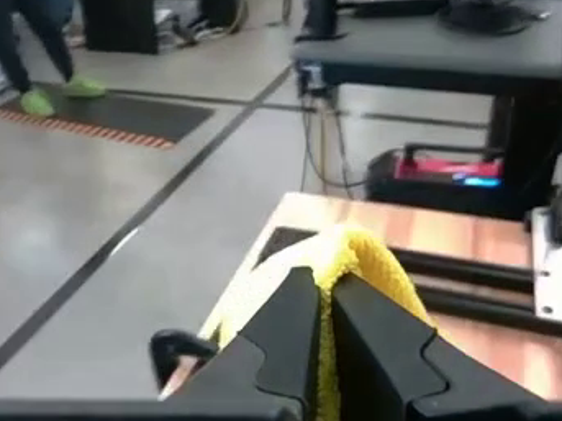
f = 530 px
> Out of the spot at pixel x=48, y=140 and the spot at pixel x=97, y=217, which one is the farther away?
spot at pixel x=48, y=140
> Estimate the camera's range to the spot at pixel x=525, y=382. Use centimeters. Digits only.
48
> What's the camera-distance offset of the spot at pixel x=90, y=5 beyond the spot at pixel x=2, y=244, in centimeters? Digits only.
182
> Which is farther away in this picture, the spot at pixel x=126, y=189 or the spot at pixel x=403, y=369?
spot at pixel x=126, y=189
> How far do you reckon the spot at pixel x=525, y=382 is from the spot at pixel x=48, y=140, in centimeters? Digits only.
296
